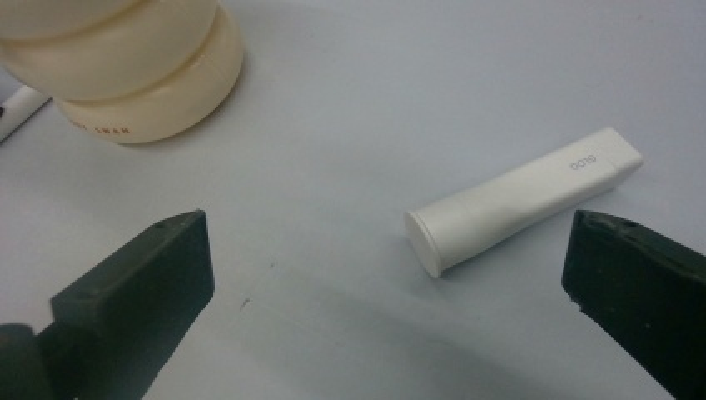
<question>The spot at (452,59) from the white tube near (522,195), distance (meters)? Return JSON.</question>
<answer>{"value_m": 0.100}</answer>
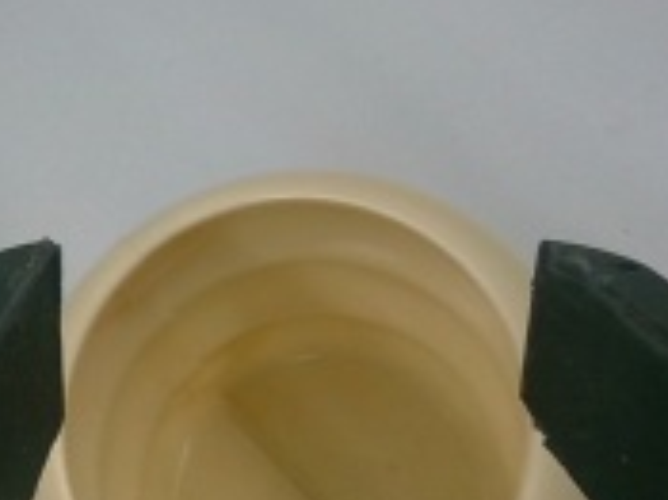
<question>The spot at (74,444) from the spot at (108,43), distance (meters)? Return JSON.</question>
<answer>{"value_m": 0.204}</answer>
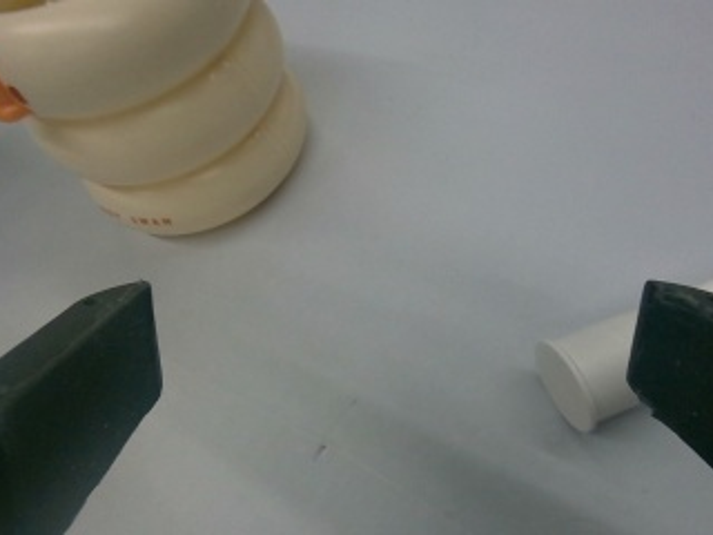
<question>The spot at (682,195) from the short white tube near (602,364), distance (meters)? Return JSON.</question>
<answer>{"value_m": 0.087}</answer>
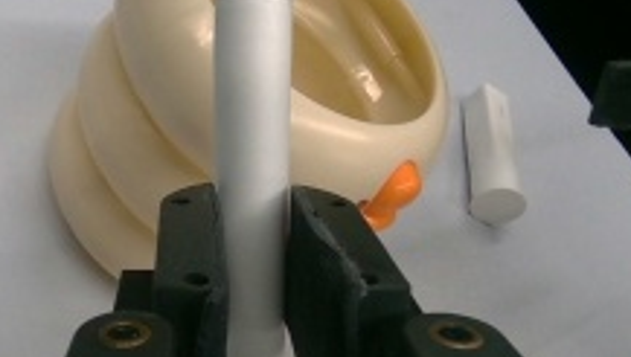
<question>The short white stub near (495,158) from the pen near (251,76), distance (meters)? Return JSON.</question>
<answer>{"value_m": 0.281}</answer>
